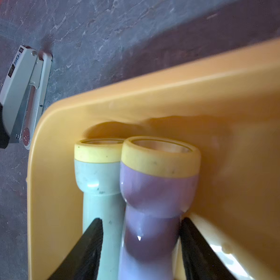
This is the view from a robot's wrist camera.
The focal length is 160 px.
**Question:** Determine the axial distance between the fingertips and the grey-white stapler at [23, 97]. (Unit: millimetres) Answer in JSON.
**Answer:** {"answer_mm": 168}

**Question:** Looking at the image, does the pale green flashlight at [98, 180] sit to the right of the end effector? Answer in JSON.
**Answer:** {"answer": false}

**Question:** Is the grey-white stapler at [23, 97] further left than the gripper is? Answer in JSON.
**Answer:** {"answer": true}

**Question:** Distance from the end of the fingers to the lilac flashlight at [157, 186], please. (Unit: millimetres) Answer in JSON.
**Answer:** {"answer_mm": 40}

